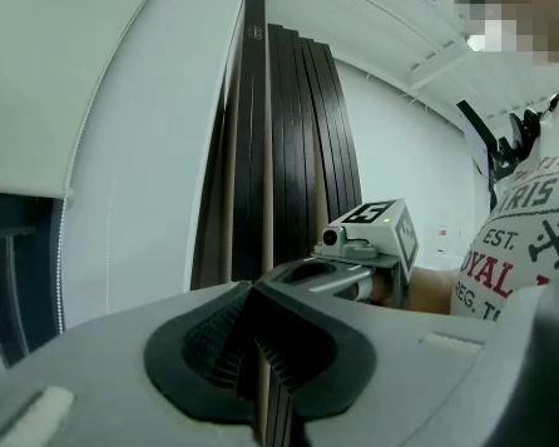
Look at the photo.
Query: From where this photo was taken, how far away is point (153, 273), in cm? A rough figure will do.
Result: 28 centimetres.
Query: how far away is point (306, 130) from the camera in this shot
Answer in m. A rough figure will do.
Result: 0.53 metres.
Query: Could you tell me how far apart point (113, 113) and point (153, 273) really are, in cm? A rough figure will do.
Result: 31 centimetres.
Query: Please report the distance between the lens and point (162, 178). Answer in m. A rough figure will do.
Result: 0.27 metres.
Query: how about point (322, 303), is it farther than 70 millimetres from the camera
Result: Yes.
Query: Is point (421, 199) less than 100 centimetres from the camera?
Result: No.
